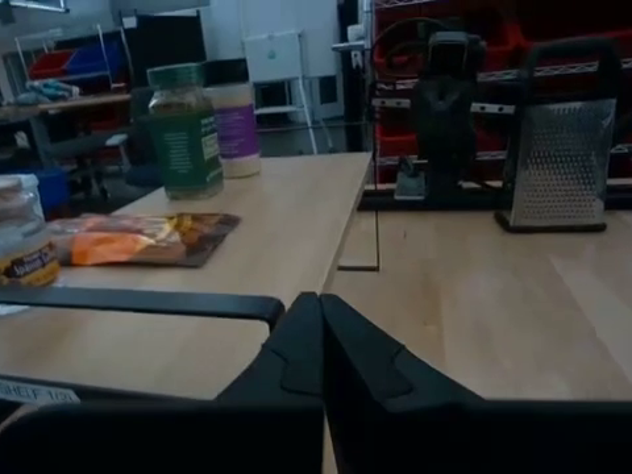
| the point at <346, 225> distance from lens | 27.0 cm. |
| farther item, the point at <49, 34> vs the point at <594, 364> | The point at <49, 34>. |
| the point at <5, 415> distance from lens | 33.0 cm. |
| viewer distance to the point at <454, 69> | 55.2 cm. |
